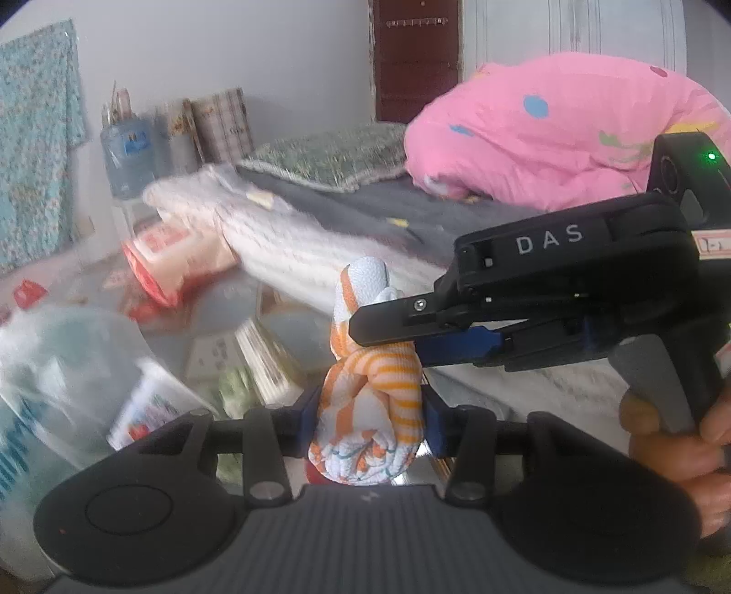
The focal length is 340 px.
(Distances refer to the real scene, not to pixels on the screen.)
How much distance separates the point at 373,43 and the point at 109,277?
283.4 centimetres

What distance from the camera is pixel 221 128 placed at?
1.49 metres

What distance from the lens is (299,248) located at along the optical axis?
0.33m

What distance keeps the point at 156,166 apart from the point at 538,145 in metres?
1.60

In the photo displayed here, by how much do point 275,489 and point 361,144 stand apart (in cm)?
72.3

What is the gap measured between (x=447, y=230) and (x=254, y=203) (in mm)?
252

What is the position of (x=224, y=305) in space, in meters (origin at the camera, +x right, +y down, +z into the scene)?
(-0.155, -0.008, 0.340)

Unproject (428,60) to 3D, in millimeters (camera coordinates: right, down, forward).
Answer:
(440, -1934, 2096)

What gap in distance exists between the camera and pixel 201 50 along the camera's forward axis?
126.6 centimetres

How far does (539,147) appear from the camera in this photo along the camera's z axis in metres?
0.53

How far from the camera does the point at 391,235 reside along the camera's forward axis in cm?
35.8

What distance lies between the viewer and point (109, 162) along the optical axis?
3.694 feet

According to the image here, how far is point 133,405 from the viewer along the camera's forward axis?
171 mm

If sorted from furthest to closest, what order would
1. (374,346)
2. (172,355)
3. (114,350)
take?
(172,355)
(114,350)
(374,346)

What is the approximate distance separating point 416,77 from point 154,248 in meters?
2.64

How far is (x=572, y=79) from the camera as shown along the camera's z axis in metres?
0.49

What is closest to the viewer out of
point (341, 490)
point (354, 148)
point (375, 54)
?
point (341, 490)

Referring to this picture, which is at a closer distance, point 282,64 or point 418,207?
point 418,207

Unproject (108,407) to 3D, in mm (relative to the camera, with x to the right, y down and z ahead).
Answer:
(-173, 62, 171)

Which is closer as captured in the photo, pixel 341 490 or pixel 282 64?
pixel 341 490

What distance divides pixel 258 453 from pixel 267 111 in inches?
87.30

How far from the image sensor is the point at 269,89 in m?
1.72

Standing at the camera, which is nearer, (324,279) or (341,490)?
(341,490)
